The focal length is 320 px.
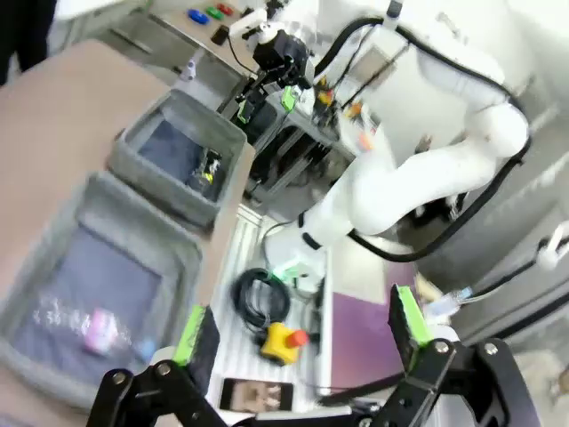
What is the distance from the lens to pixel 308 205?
107.80 inches

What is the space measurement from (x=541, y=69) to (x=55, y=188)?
3.714 metres

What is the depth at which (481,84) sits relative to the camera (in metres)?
0.512

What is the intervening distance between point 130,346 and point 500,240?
324.3 cm

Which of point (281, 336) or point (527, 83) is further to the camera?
point (527, 83)

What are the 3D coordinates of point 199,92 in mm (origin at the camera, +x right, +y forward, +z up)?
(-525, 1796, 767)

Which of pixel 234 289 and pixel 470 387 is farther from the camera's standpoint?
pixel 234 289

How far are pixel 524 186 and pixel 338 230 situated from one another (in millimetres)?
2566

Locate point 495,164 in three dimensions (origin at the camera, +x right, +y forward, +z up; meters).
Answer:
(0.444, 0.578, 0.117)

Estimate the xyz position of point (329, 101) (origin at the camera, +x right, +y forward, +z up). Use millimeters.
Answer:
(284, 2029, 778)

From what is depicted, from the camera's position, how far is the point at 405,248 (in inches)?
48.46

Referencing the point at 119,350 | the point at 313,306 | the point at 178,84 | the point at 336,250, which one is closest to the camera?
the point at 119,350

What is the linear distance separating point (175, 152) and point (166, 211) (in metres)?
0.176

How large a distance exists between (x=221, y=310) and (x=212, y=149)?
36.3 cm

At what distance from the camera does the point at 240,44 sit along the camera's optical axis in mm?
1767

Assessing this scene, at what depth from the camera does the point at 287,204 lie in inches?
99.25

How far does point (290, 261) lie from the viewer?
83.3 centimetres

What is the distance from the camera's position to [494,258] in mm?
2778

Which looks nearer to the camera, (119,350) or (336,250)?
(119,350)

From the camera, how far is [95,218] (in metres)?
0.432

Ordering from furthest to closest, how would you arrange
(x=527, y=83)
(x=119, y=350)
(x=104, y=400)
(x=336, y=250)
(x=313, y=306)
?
(x=527, y=83) → (x=336, y=250) → (x=313, y=306) → (x=119, y=350) → (x=104, y=400)

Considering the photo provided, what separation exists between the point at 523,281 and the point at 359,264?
6.277 feet

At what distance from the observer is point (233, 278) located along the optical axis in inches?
30.56
